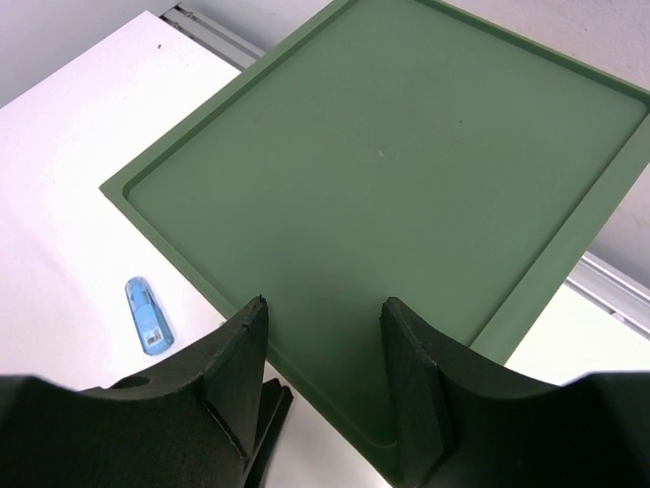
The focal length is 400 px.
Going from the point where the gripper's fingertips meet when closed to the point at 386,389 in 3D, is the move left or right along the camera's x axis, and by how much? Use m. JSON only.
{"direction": "right", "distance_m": 0.022}

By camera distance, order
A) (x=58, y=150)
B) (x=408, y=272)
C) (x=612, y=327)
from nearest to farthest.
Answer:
1. (x=408, y=272)
2. (x=612, y=327)
3. (x=58, y=150)

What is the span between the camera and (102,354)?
38.2 centimetres

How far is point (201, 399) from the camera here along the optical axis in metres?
0.069

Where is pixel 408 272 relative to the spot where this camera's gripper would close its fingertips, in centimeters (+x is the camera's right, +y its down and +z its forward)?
(3.2, -1.2, 0.6)

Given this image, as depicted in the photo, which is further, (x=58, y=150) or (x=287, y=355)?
(x=58, y=150)

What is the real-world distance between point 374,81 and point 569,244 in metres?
0.118

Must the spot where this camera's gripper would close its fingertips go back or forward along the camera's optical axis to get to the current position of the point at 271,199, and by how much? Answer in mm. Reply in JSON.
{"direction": "forward", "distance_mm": 26}

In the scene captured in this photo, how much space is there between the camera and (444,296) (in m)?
0.150

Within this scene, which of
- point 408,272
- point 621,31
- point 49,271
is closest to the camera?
point 408,272

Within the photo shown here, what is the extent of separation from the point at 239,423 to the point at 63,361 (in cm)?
37.8

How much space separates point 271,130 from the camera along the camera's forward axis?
192mm

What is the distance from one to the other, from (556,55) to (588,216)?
0.090 metres

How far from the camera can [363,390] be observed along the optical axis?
0.455 feet

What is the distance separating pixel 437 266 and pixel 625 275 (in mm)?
332

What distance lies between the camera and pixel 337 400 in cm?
13.9

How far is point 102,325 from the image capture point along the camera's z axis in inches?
15.53

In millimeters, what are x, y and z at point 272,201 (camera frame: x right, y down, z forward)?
(-26, -21, 175)

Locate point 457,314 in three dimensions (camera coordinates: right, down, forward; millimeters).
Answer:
(46, 24, 146)

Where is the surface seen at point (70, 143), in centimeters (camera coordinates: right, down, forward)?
(-33.6, -13.5, 50.8)

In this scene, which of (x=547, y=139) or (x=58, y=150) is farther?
(x=58, y=150)

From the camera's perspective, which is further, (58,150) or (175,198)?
(58,150)

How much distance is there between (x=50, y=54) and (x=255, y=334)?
73.0 cm

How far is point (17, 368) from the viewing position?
38.4 cm

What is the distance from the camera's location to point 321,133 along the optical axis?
18.8 cm

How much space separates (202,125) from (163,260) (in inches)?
10.22

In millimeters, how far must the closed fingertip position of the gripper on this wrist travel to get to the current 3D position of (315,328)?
9
